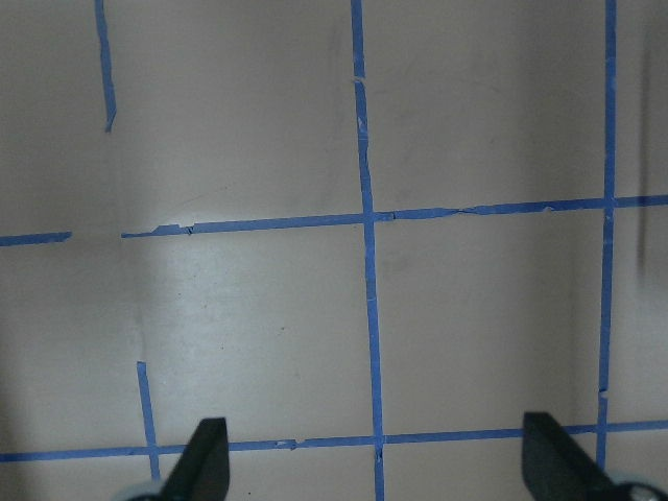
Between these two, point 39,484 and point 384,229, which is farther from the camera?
point 39,484

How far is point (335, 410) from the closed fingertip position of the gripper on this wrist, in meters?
0.38

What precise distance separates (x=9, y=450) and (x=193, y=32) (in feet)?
1.61

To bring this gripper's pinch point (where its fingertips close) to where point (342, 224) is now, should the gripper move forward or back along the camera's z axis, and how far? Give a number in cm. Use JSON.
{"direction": "forward", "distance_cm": 32.7}

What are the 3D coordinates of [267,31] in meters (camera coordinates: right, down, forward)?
(-0.065, -0.208, 0.460)

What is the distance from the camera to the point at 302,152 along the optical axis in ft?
1.57

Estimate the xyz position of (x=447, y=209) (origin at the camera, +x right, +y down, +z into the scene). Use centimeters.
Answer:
(11.0, -4.1, 48.3)

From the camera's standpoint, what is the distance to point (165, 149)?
47.9 centimetres

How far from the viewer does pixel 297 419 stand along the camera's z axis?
20.52 inches

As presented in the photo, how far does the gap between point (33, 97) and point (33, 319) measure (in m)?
0.23

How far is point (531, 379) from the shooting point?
0.51 m

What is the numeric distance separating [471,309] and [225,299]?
9.95 inches

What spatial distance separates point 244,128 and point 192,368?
0.838 ft

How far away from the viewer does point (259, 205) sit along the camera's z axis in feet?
1.59

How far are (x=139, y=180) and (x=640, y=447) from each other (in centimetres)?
59.6

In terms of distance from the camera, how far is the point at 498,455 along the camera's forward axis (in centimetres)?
52.3

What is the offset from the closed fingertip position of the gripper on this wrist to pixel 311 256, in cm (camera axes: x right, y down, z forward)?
(-3.7, -5.2, 33.3)

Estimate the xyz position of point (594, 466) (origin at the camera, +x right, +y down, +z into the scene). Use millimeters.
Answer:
(61, 51, 113)

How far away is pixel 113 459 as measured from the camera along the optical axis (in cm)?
53.2

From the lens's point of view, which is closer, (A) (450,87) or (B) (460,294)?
(A) (450,87)

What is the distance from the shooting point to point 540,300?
0.50 meters

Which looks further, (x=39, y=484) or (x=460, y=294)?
(x=39, y=484)

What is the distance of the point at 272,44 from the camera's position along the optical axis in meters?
0.46

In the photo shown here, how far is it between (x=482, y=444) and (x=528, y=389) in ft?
0.25

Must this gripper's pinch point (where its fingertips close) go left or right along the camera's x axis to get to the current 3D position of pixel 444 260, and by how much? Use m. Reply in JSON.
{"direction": "right", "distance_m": 0.097}
